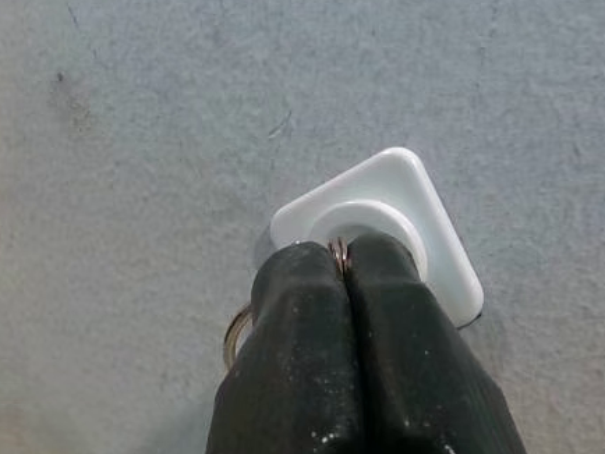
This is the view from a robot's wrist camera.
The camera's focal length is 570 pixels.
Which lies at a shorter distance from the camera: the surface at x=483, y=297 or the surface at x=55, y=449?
the surface at x=483, y=297
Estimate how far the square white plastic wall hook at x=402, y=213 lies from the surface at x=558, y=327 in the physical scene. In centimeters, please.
4 cm
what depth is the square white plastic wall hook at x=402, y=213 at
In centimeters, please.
12 cm
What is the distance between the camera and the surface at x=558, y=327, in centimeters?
11 cm
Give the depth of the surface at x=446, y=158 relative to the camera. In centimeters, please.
12 cm
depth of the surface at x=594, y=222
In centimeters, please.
11 cm
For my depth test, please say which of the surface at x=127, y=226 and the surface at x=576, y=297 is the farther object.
the surface at x=127, y=226
